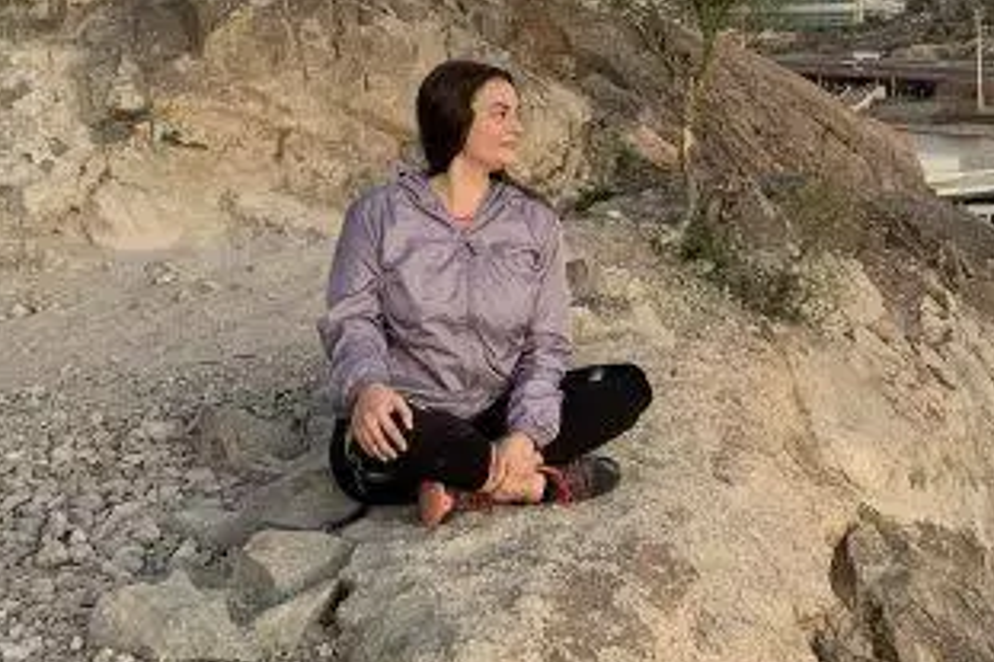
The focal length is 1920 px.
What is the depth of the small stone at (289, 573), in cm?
405.5
